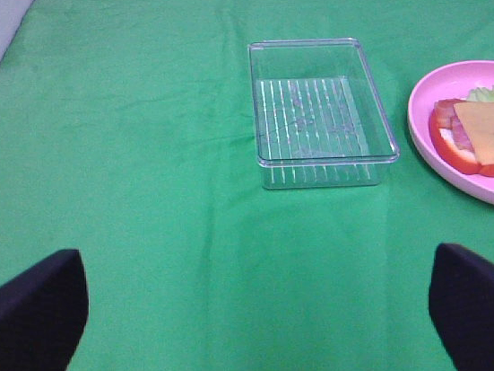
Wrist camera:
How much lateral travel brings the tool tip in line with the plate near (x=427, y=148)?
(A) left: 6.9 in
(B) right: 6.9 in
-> B
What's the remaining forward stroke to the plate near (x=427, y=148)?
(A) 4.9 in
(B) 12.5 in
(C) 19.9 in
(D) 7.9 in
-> B
